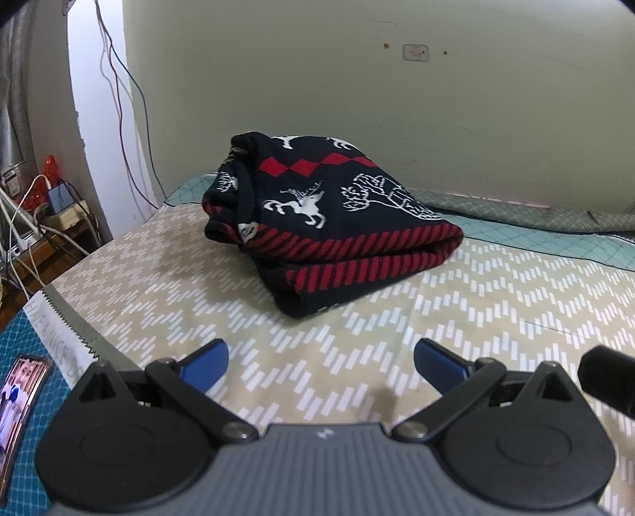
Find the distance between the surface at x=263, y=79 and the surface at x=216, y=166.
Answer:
0.186 meters
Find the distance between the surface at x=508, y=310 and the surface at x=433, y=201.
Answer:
0.208 meters
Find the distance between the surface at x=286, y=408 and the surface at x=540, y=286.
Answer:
0.231 meters
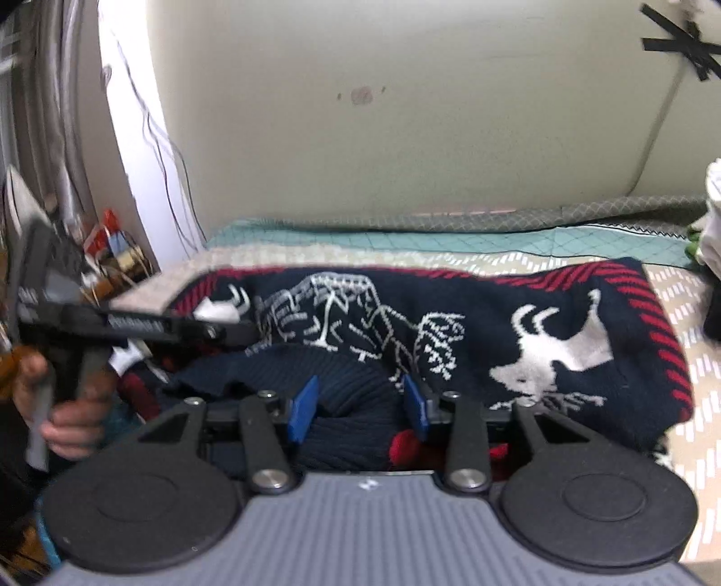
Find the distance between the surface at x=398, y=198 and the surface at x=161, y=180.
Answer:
0.628 meters
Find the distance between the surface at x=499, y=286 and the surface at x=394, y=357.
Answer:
0.074 meters
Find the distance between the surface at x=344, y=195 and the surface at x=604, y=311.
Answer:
0.499 meters
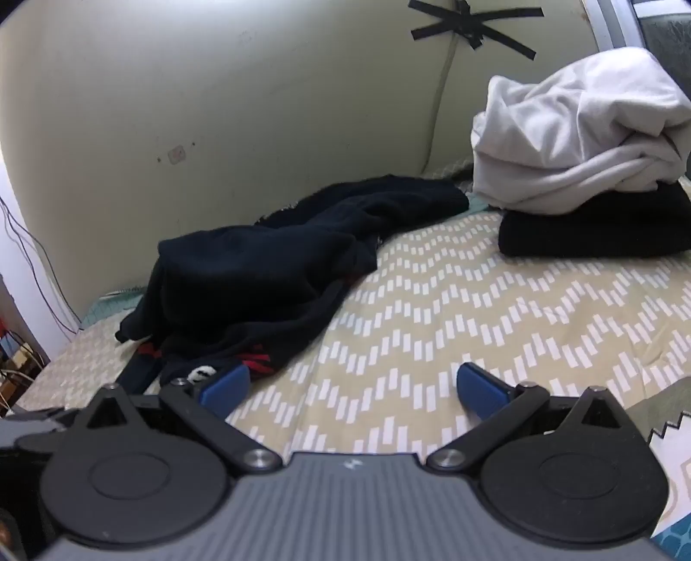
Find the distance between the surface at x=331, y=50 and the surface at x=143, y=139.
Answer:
0.406 meters
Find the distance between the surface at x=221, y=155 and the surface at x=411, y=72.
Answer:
0.366 meters
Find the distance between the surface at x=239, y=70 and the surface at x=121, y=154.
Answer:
0.316 meters
